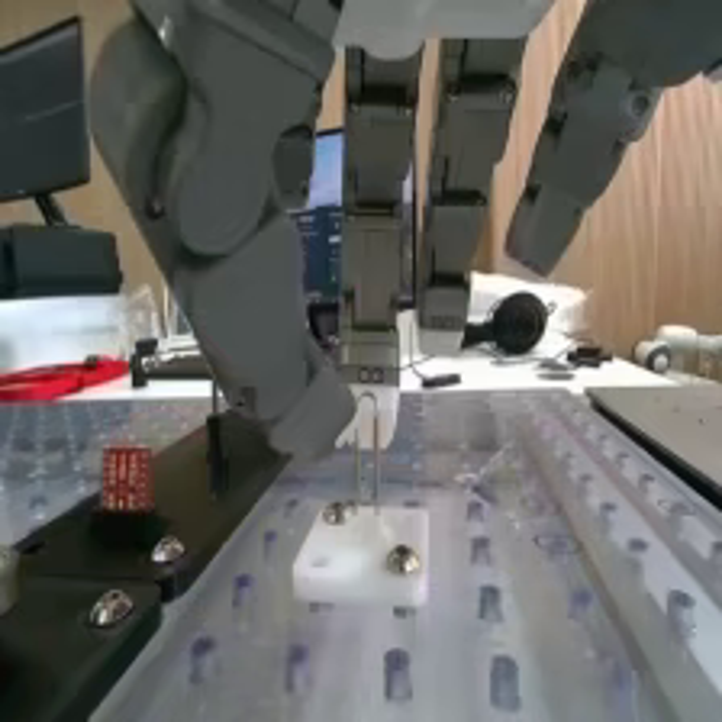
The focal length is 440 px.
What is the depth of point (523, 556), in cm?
14.1
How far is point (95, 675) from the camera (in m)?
0.097
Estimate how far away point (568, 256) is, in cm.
230.8
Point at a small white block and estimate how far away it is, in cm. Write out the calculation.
Position in the image: (343, 562)
Endpoints: (298, 552), (427, 558)
Apparent size = √((427 − 298)² + (558 − 552)²) = 129 px
True size ≈ 3.9 cm
Depth = focal length × true size ÷ apparent size = 440 × 3.9 ÷ 129 = 13.3 cm
